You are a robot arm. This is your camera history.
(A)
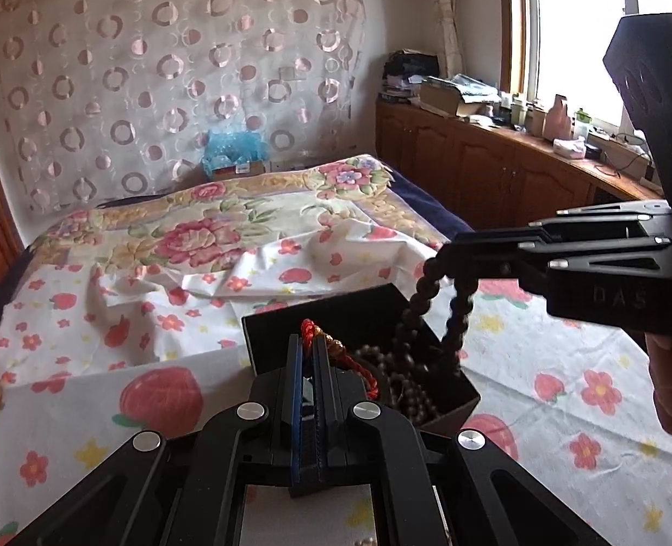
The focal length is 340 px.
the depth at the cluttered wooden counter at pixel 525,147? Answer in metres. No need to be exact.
about 1.2 meters
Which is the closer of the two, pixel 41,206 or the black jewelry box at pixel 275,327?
the black jewelry box at pixel 275,327
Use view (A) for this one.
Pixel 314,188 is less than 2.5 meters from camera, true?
yes
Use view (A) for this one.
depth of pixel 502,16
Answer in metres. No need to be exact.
about 1.3 meters
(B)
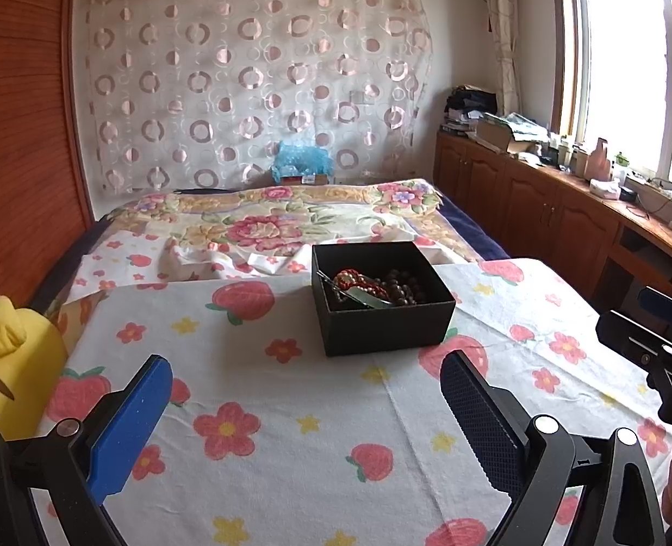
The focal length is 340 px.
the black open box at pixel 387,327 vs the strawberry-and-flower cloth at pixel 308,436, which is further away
the black open box
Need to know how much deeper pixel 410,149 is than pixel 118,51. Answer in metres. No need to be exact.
about 0.8 meters
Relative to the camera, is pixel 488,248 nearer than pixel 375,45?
yes
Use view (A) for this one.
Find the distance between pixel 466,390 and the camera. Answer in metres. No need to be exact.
about 0.2 meters
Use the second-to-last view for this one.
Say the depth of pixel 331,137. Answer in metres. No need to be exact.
about 2.0 meters
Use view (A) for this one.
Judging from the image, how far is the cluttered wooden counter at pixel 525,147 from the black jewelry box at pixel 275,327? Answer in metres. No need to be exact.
about 1.4 meters
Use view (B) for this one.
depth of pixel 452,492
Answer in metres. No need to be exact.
about 0.2 meters
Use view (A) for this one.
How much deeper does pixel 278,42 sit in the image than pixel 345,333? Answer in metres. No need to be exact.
about 1.3 meters
